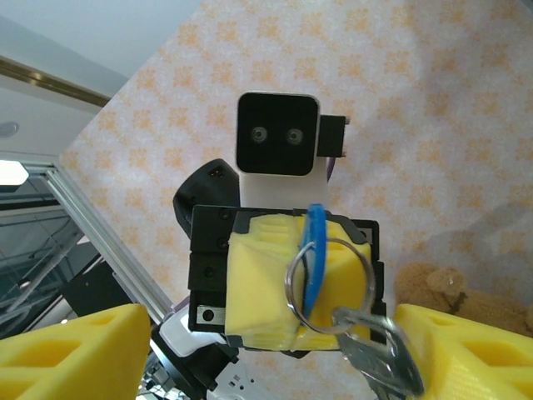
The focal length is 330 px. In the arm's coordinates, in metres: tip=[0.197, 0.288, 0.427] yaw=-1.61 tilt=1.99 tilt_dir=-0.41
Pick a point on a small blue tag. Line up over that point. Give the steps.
Small blue tag: at (315, 218)
Going straight down, the gripper lands at: (271, 319)
Gap right in the picture ≈ 0.026 m
Gap up in the picture ≈ -0.012 m (measured in the arm's xy plane; from this camera angle, the point appears above the landing spot)
Picture right, in the arm's axes = (cos(yaw), sin(yaw)) = (cos(-1.61), sin(-1.61)) = (-0.039, -0.999)
Picture up, in the arm's axes = (-sin(yaw), cos(yaw)) = (0.999, -0.039)
Move = gap right × picture right + gap up × picture up = 0.026 × (-0.039, -0.999) + (-0.012) × (0.999, -0.039) = (-0.013, -0.026) m
New position = tip + move = (0.197, 0.288) + (-0.013, -0.026) = (0.184, 0.262) m
Length of the move = √((-0.013)² + (-0.026)²) = 0.029 m
Lined up to begin with (within 0.02 m)? 0.029 ≥ 0.02, so no
